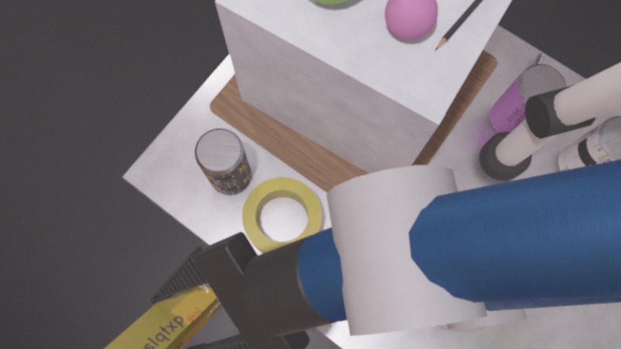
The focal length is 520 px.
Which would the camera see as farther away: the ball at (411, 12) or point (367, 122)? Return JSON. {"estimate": "point (367, 122)"}
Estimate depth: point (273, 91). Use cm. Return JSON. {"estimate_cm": 72.6}
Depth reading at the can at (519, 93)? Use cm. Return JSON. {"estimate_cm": 72.6}
